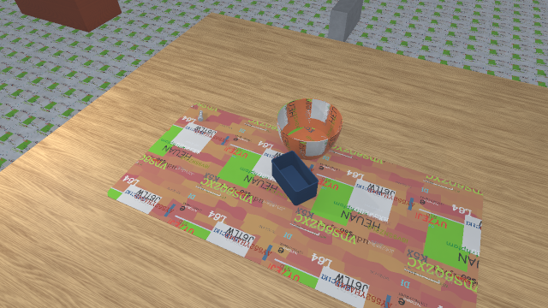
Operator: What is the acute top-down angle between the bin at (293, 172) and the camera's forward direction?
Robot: 30 deg
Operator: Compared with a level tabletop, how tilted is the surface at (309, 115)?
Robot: 74 deg
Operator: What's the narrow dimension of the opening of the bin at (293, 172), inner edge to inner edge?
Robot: 2 inches
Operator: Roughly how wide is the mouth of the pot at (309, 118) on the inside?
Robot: 5 inches
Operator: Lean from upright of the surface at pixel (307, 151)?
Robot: 12 deg
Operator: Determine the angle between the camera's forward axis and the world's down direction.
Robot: 43 deg
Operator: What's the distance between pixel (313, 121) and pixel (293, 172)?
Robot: 6 inches
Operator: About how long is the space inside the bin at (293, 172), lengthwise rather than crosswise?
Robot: 3 inches
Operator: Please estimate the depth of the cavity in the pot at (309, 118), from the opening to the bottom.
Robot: 3 inches
